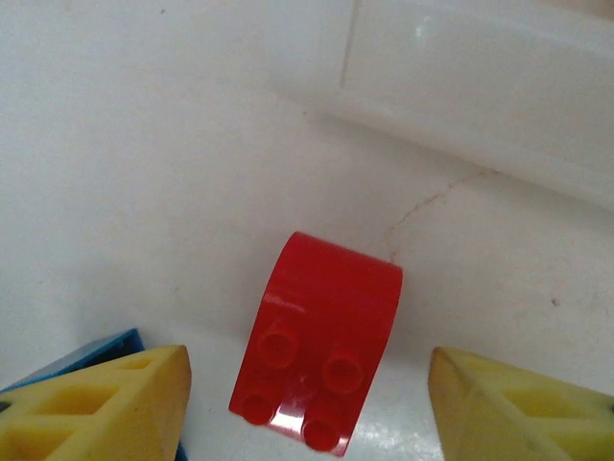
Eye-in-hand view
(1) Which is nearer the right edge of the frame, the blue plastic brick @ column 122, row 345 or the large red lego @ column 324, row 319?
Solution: The large red lego
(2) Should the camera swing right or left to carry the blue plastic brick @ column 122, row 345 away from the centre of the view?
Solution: Right
